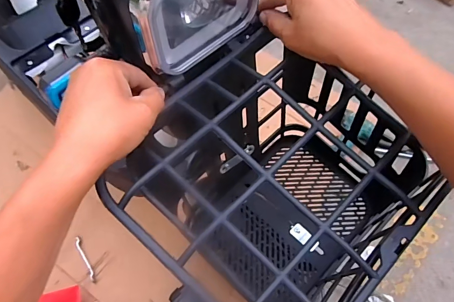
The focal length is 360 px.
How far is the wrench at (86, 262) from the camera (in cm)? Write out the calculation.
Edges: (76, 236), (94, 283)
Real size across the line of sight ≈ 13.2 cm
Size in pixels = √((94 - 76)² + (283 - 236)²) = 50 px
Distance from the camera = focal length × real size / size in pixels = 360 × 13.2 / 50 = 95.0 cm
